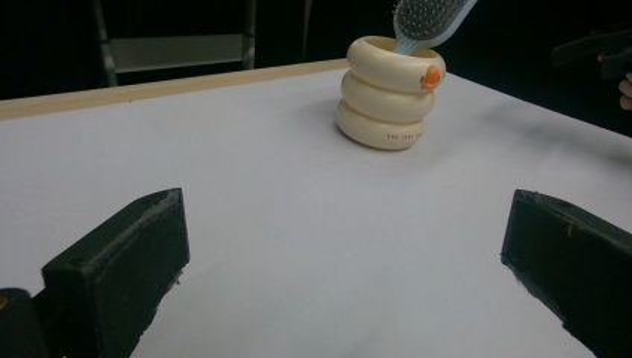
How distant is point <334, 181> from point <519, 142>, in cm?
Approx. 30.5 cm
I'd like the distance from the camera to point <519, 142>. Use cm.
Approx. 44.2 cm
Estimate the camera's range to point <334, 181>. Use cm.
Approx. 29.5 cm
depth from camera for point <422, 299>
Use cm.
Approx. 20.6 cm
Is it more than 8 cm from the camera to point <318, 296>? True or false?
True
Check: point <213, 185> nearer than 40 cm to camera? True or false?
True
